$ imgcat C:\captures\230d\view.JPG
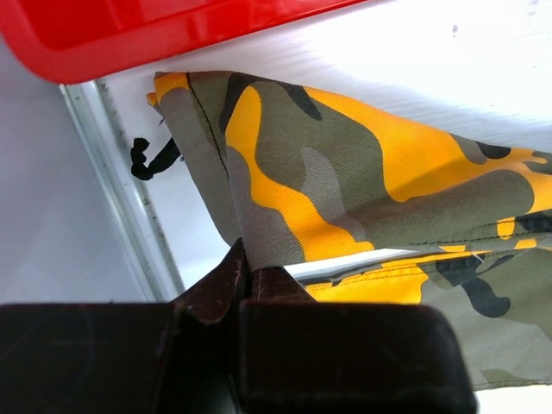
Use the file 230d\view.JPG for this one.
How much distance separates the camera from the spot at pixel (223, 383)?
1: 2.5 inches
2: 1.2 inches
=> 1: 2.5 inches
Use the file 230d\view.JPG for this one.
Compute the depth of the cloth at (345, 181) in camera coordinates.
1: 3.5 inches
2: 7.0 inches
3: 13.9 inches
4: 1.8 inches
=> 2: 7.0 inches
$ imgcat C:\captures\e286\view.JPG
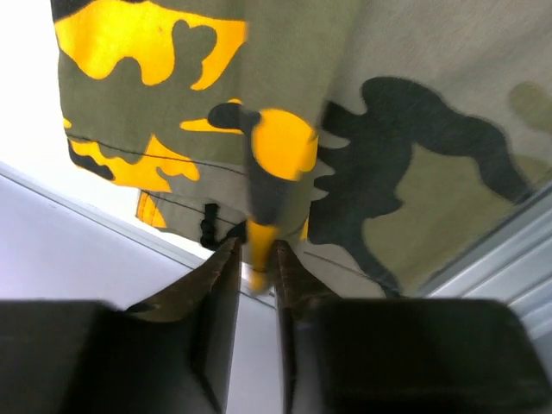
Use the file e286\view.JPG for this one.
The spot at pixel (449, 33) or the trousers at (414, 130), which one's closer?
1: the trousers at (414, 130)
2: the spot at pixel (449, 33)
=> 2: the spot at pixel (449, 33)
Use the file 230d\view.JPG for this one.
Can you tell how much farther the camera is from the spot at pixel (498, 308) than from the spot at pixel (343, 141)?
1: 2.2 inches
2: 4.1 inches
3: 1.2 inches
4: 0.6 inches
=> 2: 4.1 inches
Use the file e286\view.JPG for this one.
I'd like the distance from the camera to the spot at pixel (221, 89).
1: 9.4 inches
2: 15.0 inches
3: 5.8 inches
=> 3: 5.8 inches
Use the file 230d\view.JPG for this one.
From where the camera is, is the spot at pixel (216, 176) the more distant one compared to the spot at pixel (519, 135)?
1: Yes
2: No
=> 2: No
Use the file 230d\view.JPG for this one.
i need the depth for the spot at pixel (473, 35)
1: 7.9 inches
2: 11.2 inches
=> 1: 7.9 inches
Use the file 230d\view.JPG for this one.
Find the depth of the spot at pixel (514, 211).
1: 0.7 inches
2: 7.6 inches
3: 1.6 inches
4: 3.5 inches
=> 2: 7.6 inches
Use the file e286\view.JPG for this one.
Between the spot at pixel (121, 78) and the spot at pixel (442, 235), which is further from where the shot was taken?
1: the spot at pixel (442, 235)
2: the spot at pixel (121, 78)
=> 1: the spot at pixel (442, 235)
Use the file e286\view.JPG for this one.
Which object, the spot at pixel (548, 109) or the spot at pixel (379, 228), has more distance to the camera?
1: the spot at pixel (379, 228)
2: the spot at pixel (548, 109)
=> 1: the spot at pixel (379, 228)
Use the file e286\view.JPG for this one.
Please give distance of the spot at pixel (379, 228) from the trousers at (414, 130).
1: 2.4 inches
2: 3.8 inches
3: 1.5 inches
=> 1: 2.4 inches
